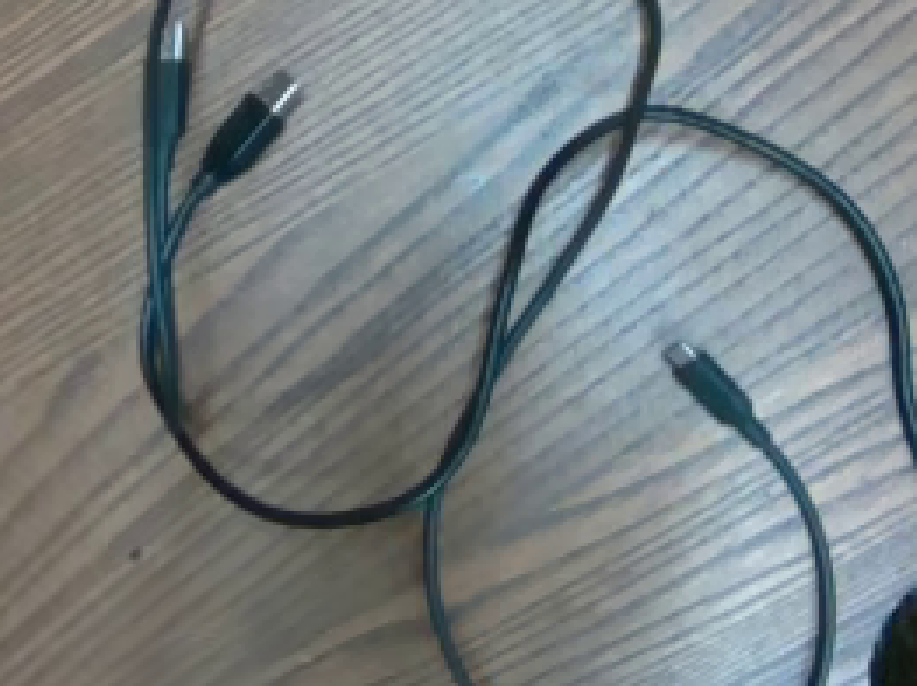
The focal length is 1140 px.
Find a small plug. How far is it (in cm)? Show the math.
Pixel: (250, 127)
Edge pixels: (210, 177), (293, 78)
Span in pixels = sqrt((293 - 210)^2 + (177 - 78)^2) = 129 px
Real span ≈ 4.3 cm
Distance = focal length * real span / span in pixels = 1140 * 4.3 / 129 = 38.0 cm
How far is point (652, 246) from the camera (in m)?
0.362
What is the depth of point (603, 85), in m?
0.367
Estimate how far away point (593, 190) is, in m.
0.365
